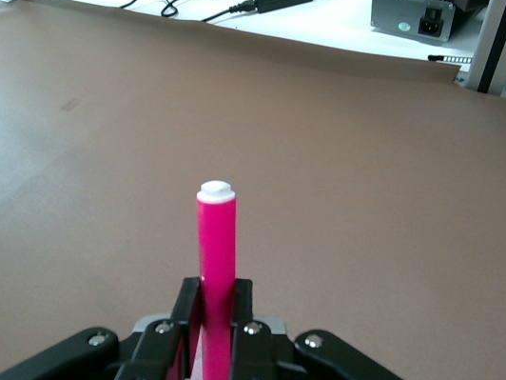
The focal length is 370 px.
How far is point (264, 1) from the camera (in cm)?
68.6
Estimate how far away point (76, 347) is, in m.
0.11
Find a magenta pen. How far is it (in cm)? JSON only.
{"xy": [215, 197], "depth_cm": 13.6}
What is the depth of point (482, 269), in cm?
29.2
